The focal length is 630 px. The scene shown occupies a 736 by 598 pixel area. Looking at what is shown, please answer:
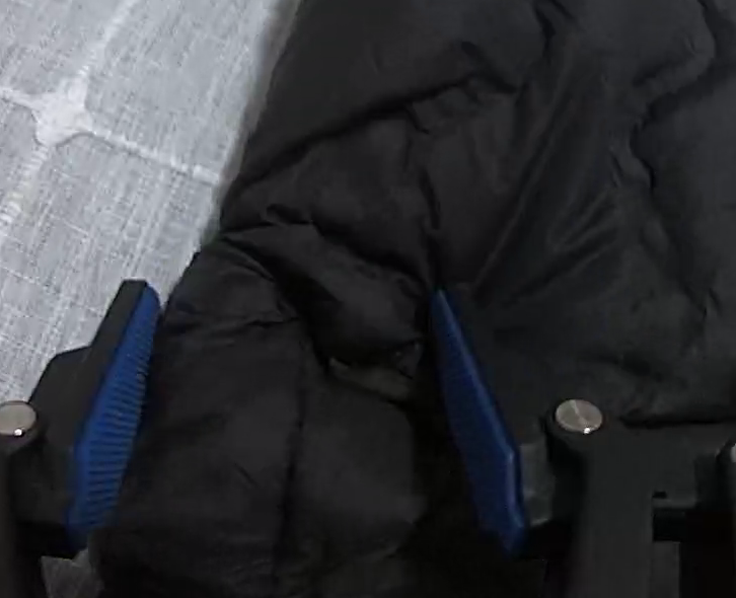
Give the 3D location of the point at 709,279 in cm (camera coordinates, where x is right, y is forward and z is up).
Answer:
(7.1, 11.6, 0.0)

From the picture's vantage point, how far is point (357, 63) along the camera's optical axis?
109 millimetres

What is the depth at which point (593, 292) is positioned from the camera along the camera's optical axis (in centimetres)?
11.0

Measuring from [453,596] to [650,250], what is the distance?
7.4cm

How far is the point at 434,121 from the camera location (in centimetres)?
11.1

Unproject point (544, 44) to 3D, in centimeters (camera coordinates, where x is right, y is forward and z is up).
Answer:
(3.9, 12.1, 5.2)

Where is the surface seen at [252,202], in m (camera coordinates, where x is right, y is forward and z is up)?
(-0.020, 0.104, 0.016)

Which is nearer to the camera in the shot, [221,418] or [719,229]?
[221,418]

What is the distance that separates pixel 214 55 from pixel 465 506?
115 millimetres

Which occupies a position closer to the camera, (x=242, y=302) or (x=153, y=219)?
(x=242, y=302)

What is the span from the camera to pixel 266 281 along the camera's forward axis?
0.336 feet

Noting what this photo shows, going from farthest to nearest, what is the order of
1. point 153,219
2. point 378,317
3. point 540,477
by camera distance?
point 153,219 → point 378,317 → point 540,477

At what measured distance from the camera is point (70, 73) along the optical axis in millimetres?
123

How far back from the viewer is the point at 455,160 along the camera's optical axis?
0.109m

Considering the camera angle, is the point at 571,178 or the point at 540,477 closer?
the point at 540,477

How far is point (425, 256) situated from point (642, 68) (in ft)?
0.242

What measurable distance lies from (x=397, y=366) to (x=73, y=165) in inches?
3.05

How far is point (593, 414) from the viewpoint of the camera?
0.265ft

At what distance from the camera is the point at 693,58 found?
0.135 metres

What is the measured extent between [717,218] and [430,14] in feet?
0.250

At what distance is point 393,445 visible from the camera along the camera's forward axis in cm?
9.6

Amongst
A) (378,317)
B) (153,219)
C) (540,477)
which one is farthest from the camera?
(153,219)

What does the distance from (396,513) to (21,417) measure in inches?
2.18
